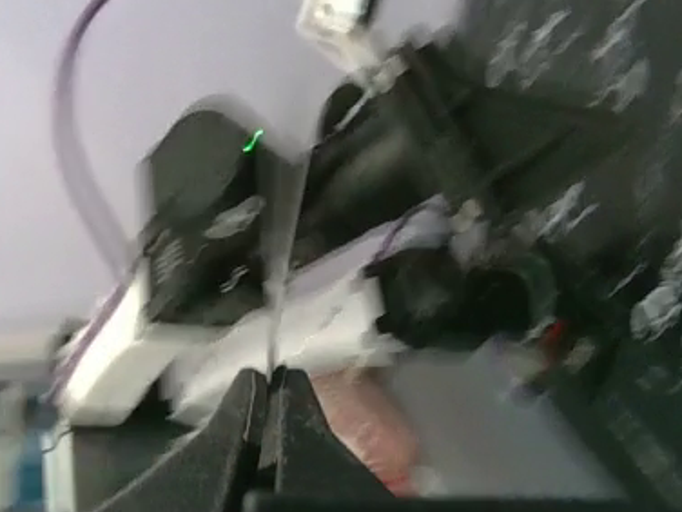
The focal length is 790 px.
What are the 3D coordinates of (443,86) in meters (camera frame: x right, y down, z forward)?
(0.045, -0.074, 0.352)

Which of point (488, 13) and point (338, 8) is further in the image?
point (488, 13)

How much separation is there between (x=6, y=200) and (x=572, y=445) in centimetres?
57.8

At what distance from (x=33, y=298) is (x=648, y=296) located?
24.06 inches

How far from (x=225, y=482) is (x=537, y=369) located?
0.59m

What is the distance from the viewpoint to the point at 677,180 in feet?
1.71

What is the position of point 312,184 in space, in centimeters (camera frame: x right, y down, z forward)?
(-1.5, -3.6, 40.4)

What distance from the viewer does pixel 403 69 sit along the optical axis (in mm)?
352

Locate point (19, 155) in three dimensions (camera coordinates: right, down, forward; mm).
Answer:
(-316, -98, 762)

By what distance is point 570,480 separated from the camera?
0.61m

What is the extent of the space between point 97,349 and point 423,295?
231mm

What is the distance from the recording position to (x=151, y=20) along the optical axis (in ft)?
2.43

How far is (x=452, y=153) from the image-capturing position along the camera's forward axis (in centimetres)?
34.8

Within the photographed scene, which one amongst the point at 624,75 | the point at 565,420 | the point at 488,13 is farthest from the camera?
the point at 488,13

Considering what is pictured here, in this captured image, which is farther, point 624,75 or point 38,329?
point 38,329

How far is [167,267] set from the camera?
16.36 inches

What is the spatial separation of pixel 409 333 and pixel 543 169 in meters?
0.26

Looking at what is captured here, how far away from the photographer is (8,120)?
74.4cm

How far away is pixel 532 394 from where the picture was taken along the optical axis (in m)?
0.65

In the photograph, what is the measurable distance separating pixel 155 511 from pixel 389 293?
49.5 cm

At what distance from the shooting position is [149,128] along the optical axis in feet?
2.57

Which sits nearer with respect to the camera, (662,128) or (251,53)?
(662,128)

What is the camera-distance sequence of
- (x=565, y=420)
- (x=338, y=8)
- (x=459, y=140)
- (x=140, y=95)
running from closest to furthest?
(x=459, y=140) < (x=338, y=8) < (x=565, y=420) < (x=140, y=95)
